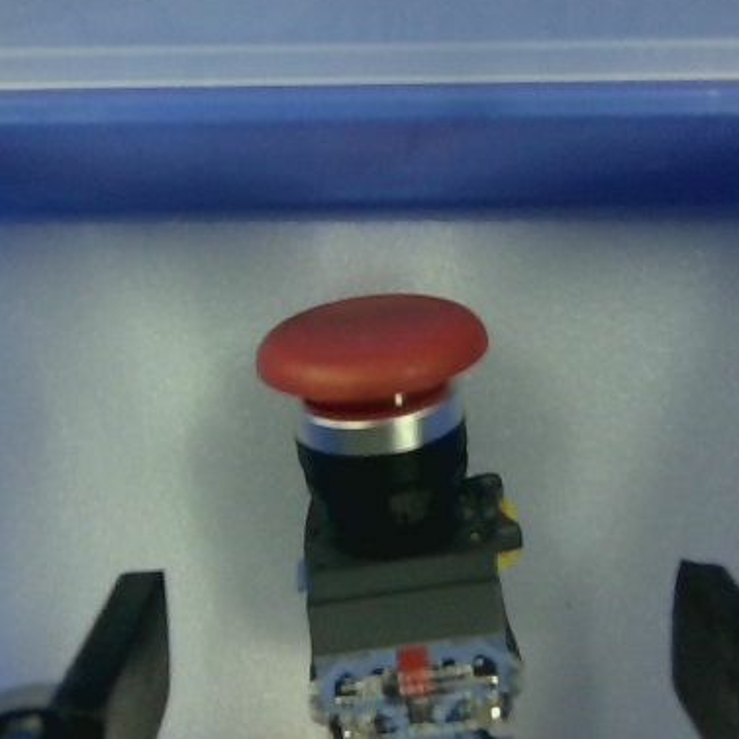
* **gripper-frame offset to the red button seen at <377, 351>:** 0.3 in to the left / 1.8 in up / 0.3 in back
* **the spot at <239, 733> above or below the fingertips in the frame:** below
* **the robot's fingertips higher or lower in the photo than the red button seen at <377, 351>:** lower
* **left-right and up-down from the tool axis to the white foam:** 1.9 in to the right / 1.2 in up
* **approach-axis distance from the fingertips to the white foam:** 0.9 in
